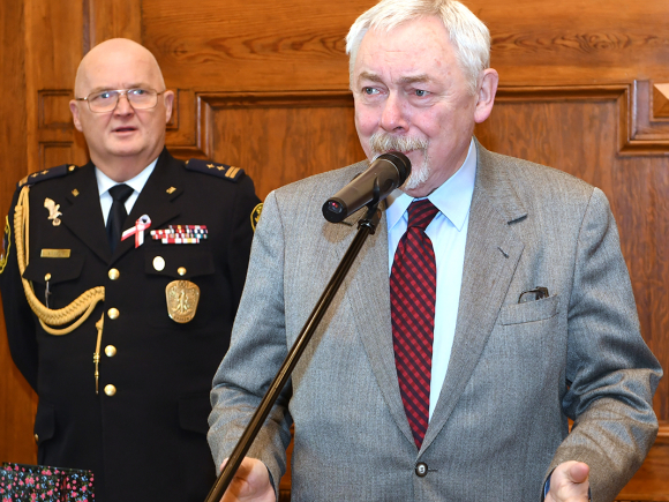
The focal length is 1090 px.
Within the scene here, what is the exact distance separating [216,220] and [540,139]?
101 centimetres

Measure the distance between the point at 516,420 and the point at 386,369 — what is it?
219 mm

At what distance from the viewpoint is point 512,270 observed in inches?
68.7

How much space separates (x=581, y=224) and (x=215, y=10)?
1924 millimetres

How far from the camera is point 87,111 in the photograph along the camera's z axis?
9.71ft

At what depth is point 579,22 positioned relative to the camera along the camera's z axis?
3178 millimetres

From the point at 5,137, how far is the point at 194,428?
1341 mm

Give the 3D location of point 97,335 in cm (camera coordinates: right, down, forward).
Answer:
(-60, 21, 282)

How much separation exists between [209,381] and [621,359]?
134 centimetres

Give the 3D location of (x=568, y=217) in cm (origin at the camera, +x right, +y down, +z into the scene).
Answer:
(39, -6, 179)

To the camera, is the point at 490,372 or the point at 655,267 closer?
the point at 490,372

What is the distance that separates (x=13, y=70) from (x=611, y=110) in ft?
6.19

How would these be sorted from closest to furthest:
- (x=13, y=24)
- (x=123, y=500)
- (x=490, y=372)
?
(x=490, y=372)
(x=123, y=500)
(x=13, y=24)

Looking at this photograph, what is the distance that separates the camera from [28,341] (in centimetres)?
311

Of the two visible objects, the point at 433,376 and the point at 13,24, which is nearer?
the point at 433,376

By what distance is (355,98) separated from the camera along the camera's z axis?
1.78 m

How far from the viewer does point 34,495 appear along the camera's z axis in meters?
2.24

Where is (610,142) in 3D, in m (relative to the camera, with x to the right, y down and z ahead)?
(0.82, -0.32, 3.20)

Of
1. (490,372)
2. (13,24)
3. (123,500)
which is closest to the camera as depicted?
(490,372)

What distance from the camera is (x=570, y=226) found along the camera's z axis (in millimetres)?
1784

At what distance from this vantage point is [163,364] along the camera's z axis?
2.79 m

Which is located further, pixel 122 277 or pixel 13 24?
pixel 13 24

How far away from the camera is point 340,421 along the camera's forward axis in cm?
174
